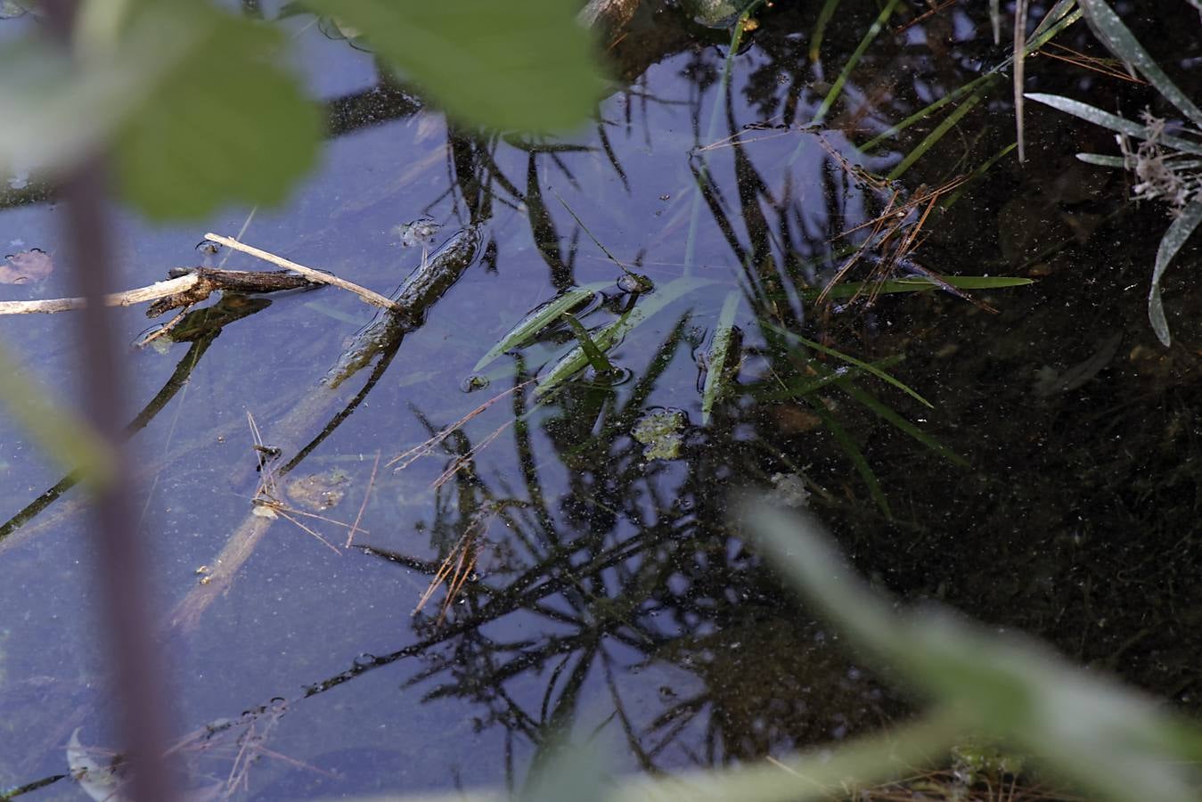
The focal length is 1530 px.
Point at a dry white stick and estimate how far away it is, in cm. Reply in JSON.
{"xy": [308, 271], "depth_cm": 108.2}
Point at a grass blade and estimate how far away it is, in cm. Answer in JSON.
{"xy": [616, 331], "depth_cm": 105.4}
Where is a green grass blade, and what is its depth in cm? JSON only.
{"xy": [923, 285], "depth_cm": 103.0}
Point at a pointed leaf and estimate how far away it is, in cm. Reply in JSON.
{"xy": [719, 356], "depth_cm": 102.2}
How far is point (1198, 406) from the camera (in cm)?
94.8
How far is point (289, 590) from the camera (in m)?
0.96
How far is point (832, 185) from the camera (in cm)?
110.5
